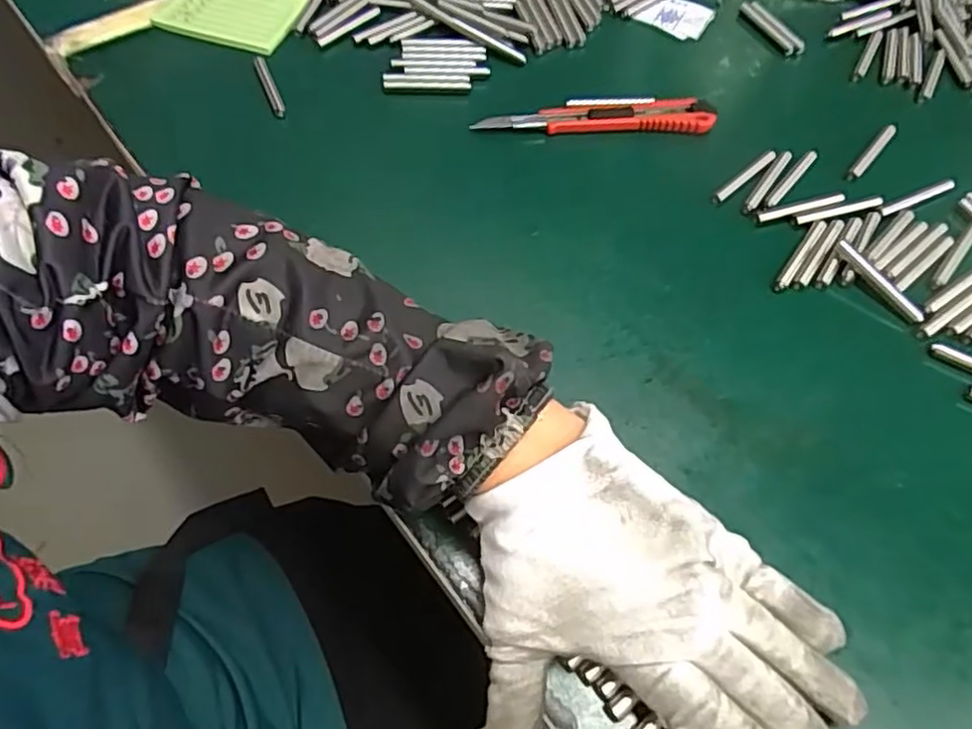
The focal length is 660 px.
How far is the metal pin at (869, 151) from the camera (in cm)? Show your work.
Edge pixels: (895, 124), (849, 179)
Physical size across the view ≈ 4.6 cm
Apparent size = sqrt((895 - 849)^2 + (179 - 124)^2) = 72 px
Depth = focal length * physical size / apparent size = 660 * 4.6 / 72 = 42.2 cm
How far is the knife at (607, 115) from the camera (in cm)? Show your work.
Edge pixels: (479, 120), (716, 119)
Physical size across the view ≈ 15.4 cm
Apparent size = sqrt((716 - 479)^2 + (120 - 119)^2) = 237 px
Depth = focal length * physical size / apparent size = 660 * 15.4 / 237 = 42.9 cm
